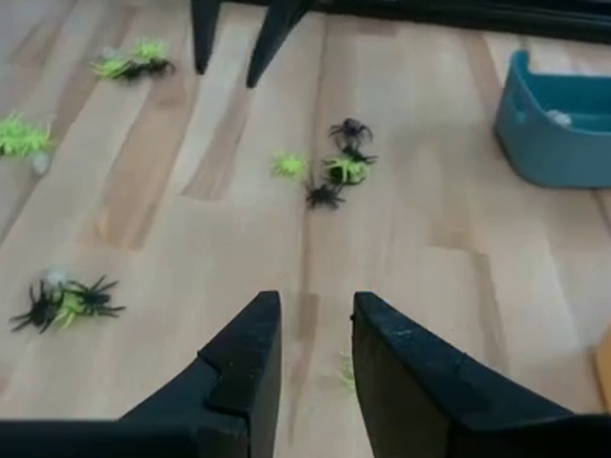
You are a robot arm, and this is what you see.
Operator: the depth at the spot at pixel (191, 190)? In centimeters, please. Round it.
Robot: From the lens, the spot at pixel (191, 190) is about 34 cm away.
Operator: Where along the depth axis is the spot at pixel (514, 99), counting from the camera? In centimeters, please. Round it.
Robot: Seen from the camera, the spot at pixel (514, 99) lies at a depth of 37 cm.
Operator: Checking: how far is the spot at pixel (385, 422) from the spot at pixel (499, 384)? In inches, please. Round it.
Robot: The straight-line distance between the spot at pixel (385, 422) and the spot at pixel (499, 384) is 1 in.
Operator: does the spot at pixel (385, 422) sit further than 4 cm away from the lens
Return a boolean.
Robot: true
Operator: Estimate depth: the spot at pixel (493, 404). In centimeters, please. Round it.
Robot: The spot at pixel (493, 404) appears at a camera distance of 6 cm.
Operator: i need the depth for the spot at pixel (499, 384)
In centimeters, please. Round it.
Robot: The spot at pixel (499, 384) sits 7 cm from the camera.
